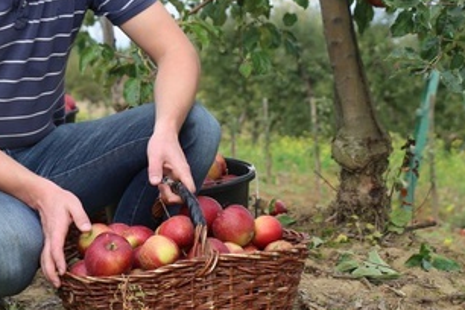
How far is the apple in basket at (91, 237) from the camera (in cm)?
235.2
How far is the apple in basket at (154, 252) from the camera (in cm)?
215.6
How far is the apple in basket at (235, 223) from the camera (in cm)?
233.8
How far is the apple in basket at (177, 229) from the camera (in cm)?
220.9
